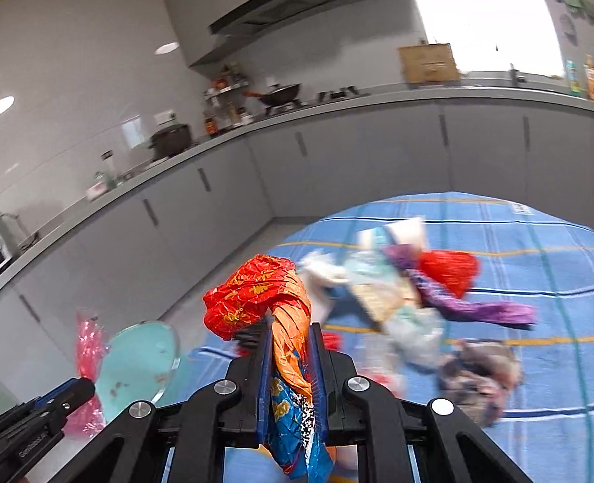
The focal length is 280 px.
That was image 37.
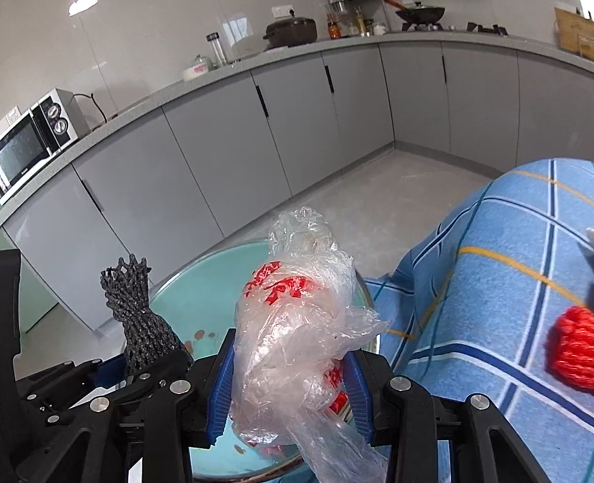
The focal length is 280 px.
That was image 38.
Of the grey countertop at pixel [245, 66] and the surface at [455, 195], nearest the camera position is the grey countertop at pixel [245, 66].
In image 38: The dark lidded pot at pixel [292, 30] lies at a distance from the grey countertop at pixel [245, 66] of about 519 millimetres.
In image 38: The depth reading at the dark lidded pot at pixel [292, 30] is 1174 millimetres.
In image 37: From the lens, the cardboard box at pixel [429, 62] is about 1283 millimetres away.
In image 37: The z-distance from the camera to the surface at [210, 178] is 1559 millimetres.
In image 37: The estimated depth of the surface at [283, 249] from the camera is 469 millimetres.
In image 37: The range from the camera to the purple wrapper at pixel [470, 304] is 244 millimetres.
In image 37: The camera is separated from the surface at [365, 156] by 1430 millimetres.
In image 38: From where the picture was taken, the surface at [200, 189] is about 1076 millimetres away.
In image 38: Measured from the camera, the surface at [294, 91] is 1131 millimetres away.
